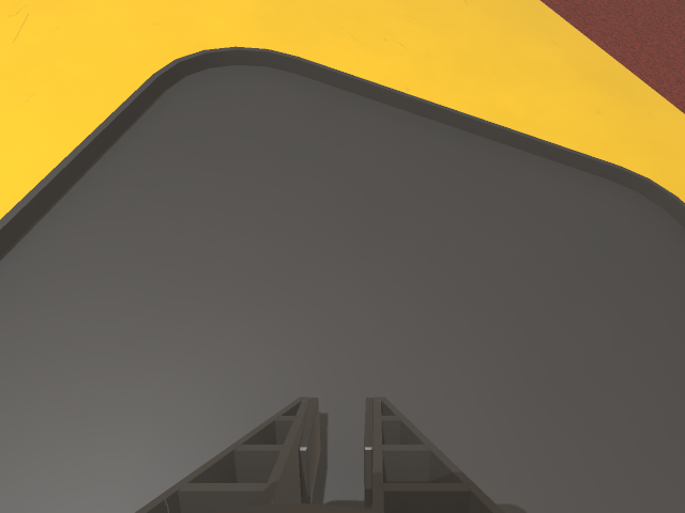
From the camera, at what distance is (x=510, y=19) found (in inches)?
13.73

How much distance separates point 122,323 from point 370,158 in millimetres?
129

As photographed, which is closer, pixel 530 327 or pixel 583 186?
pixel 530 327

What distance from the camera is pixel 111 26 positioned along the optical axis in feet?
0.837

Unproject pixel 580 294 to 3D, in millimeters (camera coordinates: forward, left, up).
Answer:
(194, -104, -17)

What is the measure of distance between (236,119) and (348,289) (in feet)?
0.345

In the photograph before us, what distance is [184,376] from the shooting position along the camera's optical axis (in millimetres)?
148

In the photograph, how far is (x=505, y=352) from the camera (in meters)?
0.171

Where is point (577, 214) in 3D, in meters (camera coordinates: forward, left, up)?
(0.224, -0.119, 0.021)

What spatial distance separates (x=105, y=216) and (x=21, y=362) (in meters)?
0.059

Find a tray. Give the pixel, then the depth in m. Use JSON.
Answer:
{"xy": [341, 296], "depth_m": 0.174}

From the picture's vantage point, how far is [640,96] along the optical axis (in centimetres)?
31.4

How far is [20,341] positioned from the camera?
5.80 inches

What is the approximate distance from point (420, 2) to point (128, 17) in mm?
199

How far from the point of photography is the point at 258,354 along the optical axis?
0.156 meters

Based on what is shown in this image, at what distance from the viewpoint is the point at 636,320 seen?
0.190 m

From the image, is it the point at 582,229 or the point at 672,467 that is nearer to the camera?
the point at 672,467

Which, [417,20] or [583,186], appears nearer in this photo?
[583,186]
